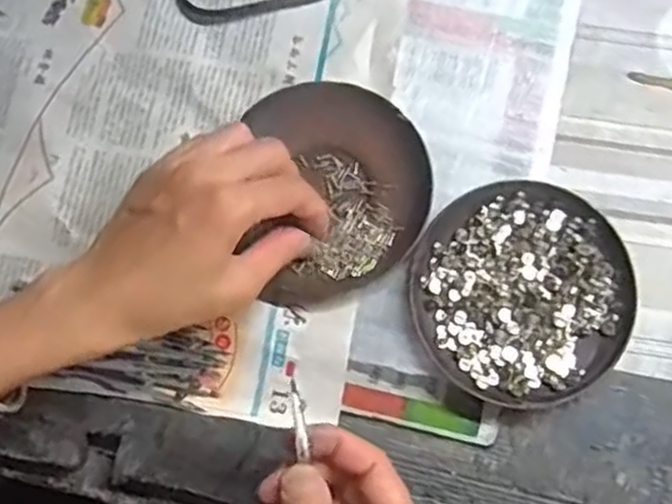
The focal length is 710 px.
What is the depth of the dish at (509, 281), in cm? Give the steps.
Edges: (522, 180), (522, 410)
Actual size ≈ 12.3 cm
Size in pixels = 410 − 180 = 230 px
Distance from the camera = focal length × actual size ÷ size in pixels = 710 × 12.3 ÷ 230 = 38.0 cm
